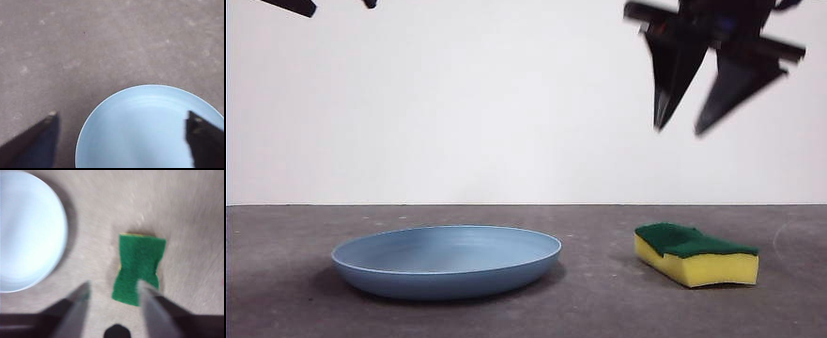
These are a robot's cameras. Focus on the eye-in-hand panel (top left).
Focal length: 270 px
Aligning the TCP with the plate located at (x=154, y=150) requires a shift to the right.
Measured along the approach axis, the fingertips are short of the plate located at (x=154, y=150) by 18.2 centimetres.
